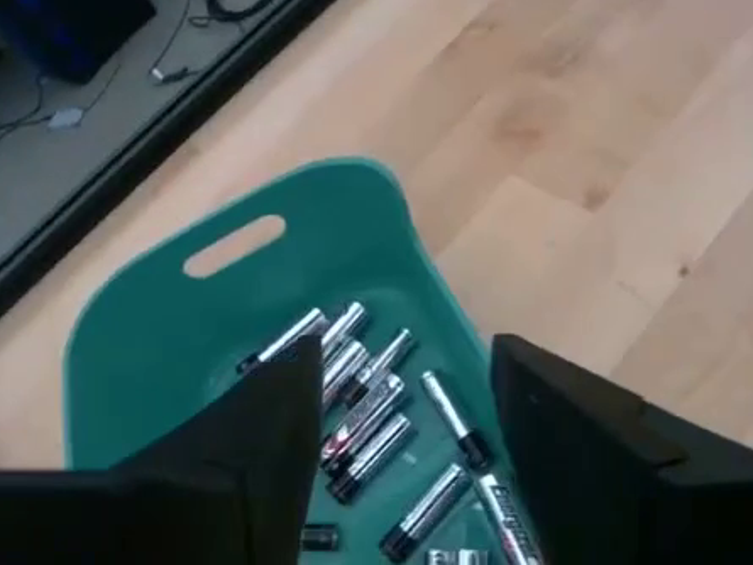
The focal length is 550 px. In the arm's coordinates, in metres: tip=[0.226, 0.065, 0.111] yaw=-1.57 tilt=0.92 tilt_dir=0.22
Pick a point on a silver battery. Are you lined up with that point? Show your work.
Silver battery: at (496, 496)
Spot straight below the gripper: (470, 472)
Offset right in the image ≈ 0.009 m
Offset up in the image ≈ -0.009 m
Image right, in the arm's axes = (cos(yaw), sin(yaw)) = (cos(-1.57), sin(-1.57)) = (0.001, -1.000)
Image up, in the arm's axes = (-sin(yaw), cos(yaw)) = (1.000, 0.001)
Move = offset right × image right + offset up × image up = 0.009 × (0.001, -1.000) + (-0.009) × (1.000, 0.001) = (-0.009, -0.009) m
New position = tip + move = (0.226, 0.065) + (-0.009, -0.009) = (0.217, 0.056) m
Distance to move = √((-0.009)² + (-0.009)²) = 0.013 m
Lined up (within 0.02 m)? 0.013 < 0.02, so yes
